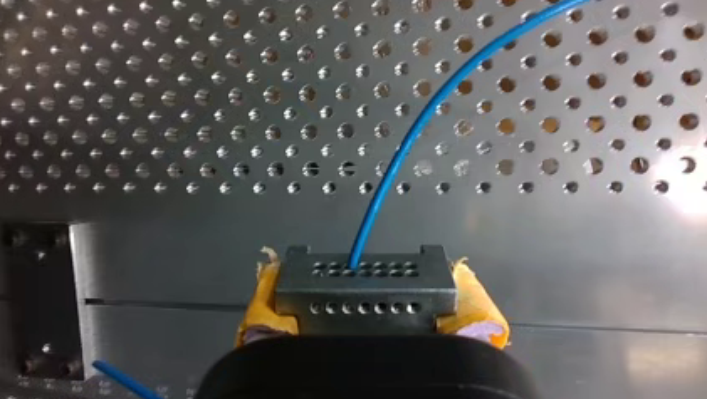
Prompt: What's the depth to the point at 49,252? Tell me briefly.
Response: Roughly 12.0 inches from the viewpoint.

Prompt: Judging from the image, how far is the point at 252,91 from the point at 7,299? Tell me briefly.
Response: That's roughly 8.3 inches.

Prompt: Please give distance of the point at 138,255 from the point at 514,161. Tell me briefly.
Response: About 8.5 inches.

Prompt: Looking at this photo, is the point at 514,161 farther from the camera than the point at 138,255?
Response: no

